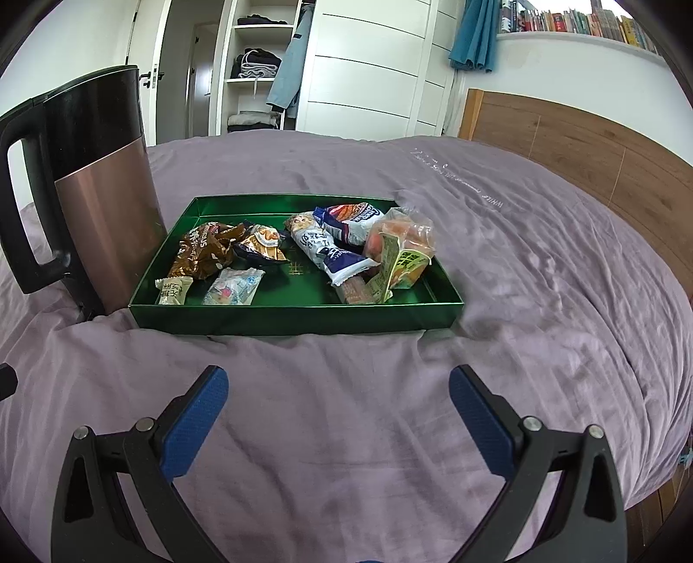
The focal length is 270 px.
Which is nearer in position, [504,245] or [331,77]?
[504,245]

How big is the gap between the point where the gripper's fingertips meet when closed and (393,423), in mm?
57

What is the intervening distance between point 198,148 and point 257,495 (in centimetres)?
87.4

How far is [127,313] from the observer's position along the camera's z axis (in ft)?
0.638

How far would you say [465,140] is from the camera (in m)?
0.894

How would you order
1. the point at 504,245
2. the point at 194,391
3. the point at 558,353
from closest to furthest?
the point at 194,391
the point at 558,353
the point at 504,245

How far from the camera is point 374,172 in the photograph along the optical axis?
55.3 centimetres

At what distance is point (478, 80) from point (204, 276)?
5.601ft

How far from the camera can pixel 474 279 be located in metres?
0.271

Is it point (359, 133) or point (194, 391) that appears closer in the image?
point (194, 391)

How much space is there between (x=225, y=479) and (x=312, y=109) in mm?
1554

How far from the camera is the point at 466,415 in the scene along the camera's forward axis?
0.084 meters

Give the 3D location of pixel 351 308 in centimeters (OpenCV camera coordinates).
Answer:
(0.9, 1.3, 19.3)

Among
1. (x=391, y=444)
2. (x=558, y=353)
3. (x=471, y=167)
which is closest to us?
(x=391, y=444)

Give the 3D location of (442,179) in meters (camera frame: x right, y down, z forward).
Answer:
(0.267, -0.286, 0.613)

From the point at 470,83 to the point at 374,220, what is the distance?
5.211 feet

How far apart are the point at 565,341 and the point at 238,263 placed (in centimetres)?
34.9

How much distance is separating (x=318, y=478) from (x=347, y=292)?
154mm

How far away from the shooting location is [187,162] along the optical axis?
0.531 meters

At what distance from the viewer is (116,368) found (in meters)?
0.133

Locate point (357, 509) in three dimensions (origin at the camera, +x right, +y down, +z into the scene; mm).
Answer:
(9, 113, 103)

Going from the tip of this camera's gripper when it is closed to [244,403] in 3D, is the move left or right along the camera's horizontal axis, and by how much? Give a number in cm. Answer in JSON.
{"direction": "left", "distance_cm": 5.6}

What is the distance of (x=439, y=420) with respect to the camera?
0.480 ft

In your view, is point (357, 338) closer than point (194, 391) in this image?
No

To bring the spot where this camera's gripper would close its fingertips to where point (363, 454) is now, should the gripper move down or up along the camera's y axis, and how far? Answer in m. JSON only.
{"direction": "down", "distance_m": 0.055}

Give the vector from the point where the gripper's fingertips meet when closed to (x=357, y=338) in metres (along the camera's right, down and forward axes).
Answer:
(0.013, -0.001, 0.065)

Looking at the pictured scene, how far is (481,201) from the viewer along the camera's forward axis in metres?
0.493
